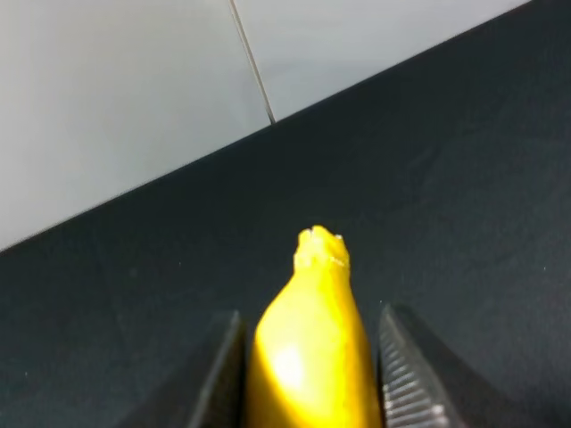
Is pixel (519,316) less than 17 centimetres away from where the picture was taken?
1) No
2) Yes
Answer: 1) No
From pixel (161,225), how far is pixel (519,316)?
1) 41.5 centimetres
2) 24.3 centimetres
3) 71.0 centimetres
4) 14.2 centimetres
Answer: 2) 24.3 centimetres
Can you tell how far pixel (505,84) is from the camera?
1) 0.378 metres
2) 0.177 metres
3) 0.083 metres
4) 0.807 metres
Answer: 1) 0.378 metres
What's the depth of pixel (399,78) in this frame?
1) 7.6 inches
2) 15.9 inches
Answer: 2) 15.9 inches
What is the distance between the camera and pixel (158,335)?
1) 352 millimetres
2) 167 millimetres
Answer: 1) 352 millimetres
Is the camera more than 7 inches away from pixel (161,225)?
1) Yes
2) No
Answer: 1) Yes
